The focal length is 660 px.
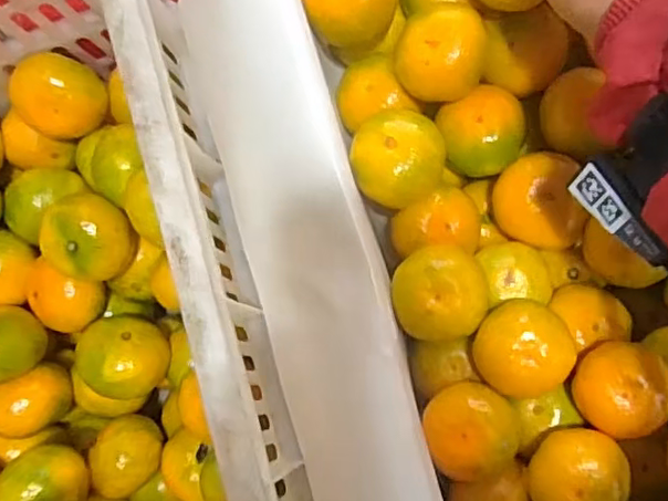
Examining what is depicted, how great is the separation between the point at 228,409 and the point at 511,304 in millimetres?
203

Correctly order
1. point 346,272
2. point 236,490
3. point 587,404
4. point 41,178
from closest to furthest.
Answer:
point 236,490 → point 346,272 → point 587,404 → point 41,178

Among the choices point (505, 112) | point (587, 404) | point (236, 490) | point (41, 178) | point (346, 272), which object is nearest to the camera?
point (236, 490)

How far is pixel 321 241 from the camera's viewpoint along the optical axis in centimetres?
35.8

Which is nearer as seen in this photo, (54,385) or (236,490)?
(236,490)

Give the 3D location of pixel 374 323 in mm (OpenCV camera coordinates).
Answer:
(21, 37, 331)

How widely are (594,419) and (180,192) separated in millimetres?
283

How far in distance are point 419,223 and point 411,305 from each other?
0.066 meters

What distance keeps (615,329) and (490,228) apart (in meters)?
0.115

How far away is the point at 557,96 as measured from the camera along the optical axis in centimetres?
45.5

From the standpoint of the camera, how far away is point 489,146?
0.455 m

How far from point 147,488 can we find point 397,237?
30.2 cm

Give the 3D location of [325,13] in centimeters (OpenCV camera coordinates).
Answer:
(-0.5, -15.9, 45.9)

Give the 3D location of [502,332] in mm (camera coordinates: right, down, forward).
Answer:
(108, 52, 413)

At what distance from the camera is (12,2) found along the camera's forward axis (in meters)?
0.457

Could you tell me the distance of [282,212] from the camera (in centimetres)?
38.3

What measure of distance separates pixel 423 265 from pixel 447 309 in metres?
0.032

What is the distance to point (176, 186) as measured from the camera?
332 millimetres

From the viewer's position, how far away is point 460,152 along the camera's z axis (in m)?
0.460

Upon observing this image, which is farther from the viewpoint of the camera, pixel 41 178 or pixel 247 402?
pixel 41 178

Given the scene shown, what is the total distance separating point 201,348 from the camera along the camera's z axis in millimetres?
314

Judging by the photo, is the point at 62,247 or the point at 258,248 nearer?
the point at 258,248

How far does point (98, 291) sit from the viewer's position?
0.519 meters
